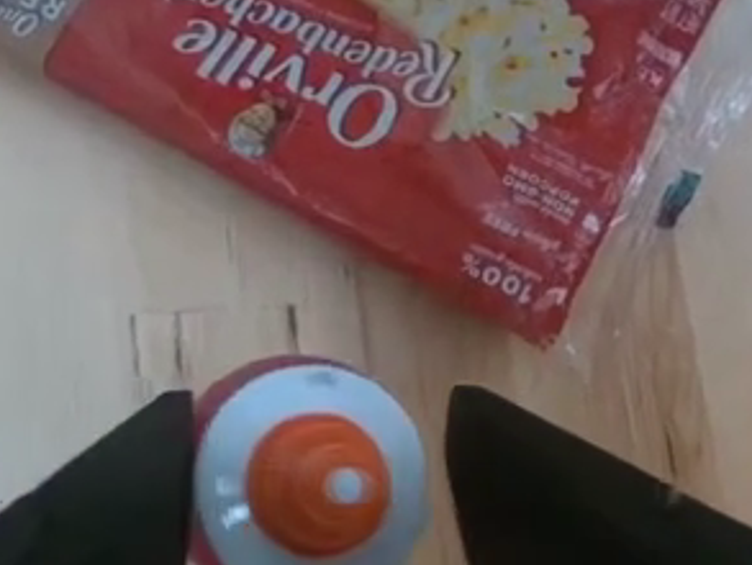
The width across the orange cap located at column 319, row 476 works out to 1.5 cm.
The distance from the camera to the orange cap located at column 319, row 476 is 8.7 cm.
